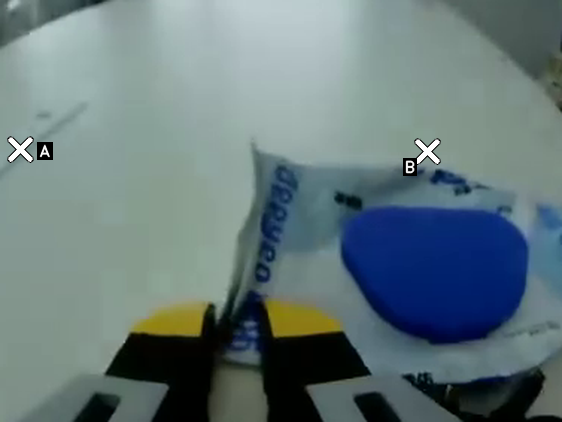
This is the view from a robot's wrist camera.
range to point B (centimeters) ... 21
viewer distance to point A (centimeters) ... 19
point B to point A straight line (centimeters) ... 33
